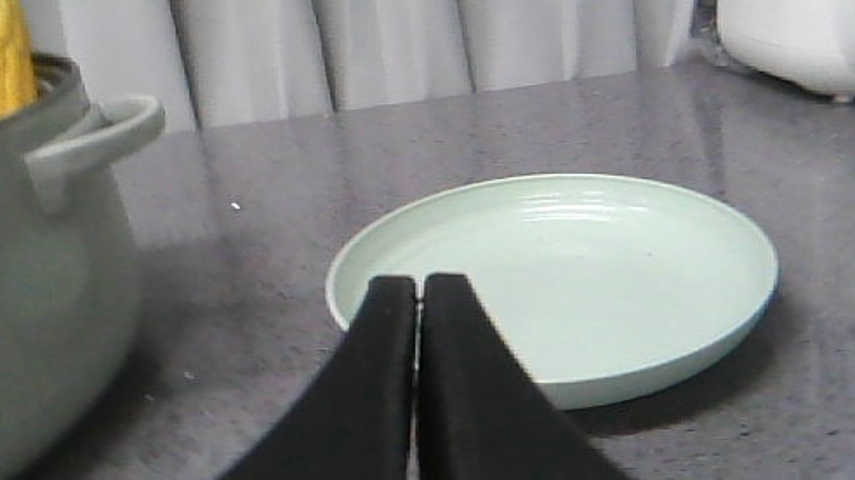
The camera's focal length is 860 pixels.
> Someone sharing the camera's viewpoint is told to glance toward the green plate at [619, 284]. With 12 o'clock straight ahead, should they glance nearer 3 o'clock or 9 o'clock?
3 o'clock.
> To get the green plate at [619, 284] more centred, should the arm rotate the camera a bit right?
Yes.
